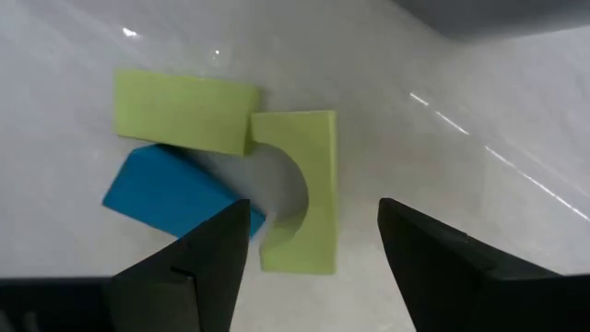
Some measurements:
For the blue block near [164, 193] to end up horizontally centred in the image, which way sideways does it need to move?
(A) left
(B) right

B

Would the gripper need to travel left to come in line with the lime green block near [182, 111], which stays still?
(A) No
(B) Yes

B

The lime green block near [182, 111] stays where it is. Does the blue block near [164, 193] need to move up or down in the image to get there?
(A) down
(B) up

B

